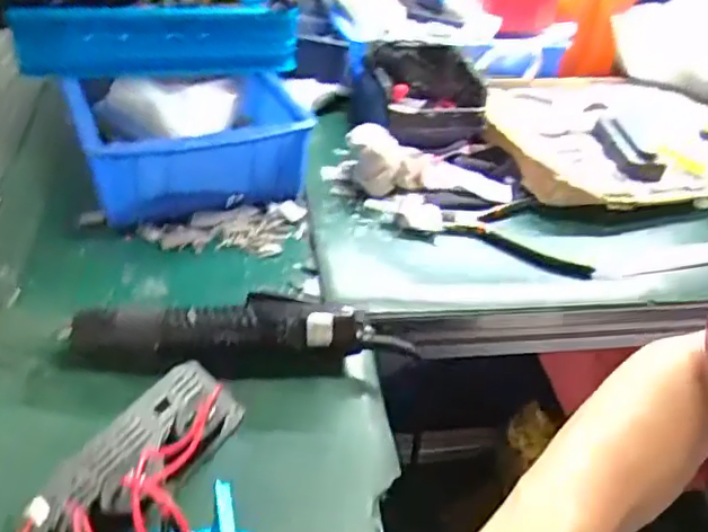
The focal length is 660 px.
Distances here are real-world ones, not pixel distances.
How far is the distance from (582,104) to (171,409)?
633 millimetres

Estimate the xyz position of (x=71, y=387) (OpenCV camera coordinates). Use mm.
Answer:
(-190, 82, 446)

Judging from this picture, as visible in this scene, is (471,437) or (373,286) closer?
(373,286)

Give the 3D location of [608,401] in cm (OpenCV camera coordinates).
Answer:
(15.2, 8.1, 39.6)

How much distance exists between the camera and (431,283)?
59.8 cm

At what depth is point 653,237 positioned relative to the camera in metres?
0.64

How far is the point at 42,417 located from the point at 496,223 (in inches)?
16.78

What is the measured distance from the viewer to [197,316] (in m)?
0.46

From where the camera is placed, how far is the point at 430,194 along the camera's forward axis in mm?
668

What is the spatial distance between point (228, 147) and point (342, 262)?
14.2 cm

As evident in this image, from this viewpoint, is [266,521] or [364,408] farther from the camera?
[364,408]

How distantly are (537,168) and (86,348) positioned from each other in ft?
1.50

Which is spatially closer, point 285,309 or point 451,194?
point 285,309

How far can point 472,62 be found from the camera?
77.8 cm

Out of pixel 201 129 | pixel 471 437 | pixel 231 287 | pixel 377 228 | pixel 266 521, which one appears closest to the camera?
pixel 266 521

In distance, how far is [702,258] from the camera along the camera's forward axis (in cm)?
62.7

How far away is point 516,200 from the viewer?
0.67 m

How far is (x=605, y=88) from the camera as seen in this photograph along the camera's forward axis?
83.1cm

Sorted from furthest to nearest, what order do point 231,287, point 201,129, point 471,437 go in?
1. point 471,437
2. point 201,129
3. point 231,287

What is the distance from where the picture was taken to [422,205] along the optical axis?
0.65 m

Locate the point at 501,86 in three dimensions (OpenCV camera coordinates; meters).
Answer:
(0.174, -0.213, 0.784)

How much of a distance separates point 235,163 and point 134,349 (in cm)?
20.2

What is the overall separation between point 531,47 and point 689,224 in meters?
0.30
